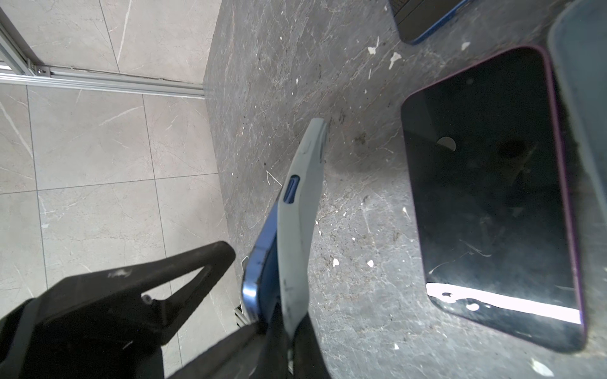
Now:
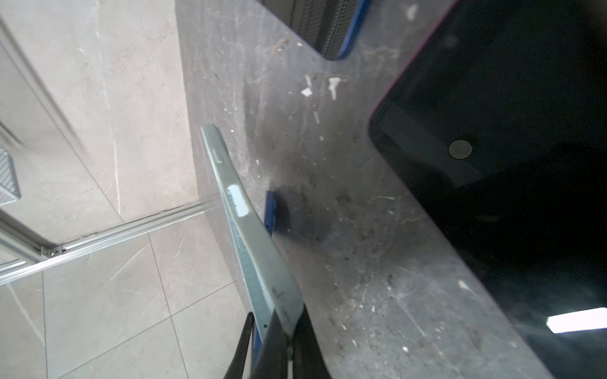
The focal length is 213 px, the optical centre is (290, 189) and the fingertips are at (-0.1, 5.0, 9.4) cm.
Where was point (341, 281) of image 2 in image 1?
[330, 193]
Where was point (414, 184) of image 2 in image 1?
[409, 149]
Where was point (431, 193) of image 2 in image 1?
[416, 156]
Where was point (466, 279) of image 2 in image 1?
[408, 207]
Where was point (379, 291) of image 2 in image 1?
[354, 204]
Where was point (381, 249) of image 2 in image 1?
[369, 180]
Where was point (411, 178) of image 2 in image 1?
[408, 145]
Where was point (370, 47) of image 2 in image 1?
[431, 49]
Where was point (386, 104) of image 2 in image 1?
[419, 94]
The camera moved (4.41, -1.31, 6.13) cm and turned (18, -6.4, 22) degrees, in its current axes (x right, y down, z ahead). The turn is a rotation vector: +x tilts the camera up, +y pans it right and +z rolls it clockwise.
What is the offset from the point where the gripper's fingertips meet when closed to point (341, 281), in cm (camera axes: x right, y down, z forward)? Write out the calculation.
In image 1: (330, 193)
Lens distortion: small, but non-square pixels can throw off triangulation
Depth by eye ≈ 16.8 cm
Right of the camera ≈ 4.1 cm
Down from the camera ≈ 6.8 cm
From the fingertips = (right, down, depth) − fingertips = (4.1, 6.8, 16.8) − (-0.1, 5.0, 9.4) = (4.2, 1.8, 7.4) cm
Between the fingers? no
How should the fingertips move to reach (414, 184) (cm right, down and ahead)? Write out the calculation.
In image 1: (409, 149)
Lens distortion: small, but non-square pixels can throw off triangulation
Depth by eye ≈ 8.9 cm
Right of the camera = (x − centre x) × depth ÷ focal length = (414 − 290) × 8.9 ÷ 213 = 5.2 cm
Down from the camera = (y − centre y) × depth ÷ focal length = (184 − 189) × 8.9 ÷ 213 = -0.2 cm
From the fingertips = (right, down, depth) − fingertips = (5.2, -0.2, 8.9) − (-0.1, 5.0, 9.4) = (5.3, -5.2, -0.5) cm
Between the fingers? no
